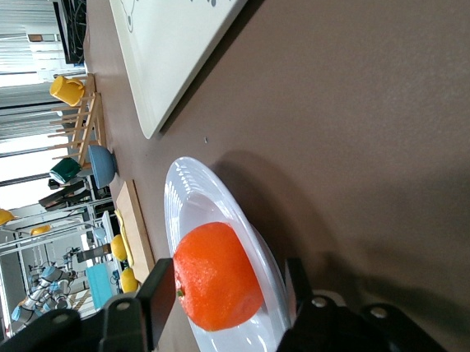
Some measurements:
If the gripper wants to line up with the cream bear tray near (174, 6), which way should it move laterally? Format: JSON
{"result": "left"}
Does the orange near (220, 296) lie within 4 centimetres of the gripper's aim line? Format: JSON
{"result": true}
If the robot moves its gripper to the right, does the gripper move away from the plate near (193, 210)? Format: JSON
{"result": true}
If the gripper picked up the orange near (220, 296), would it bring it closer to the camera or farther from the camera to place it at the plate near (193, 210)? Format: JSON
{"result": "farther"}
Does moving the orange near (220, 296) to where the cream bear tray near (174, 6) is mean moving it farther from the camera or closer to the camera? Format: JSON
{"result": "farther"}
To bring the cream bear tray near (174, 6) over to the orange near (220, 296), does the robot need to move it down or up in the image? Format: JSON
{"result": "down"}
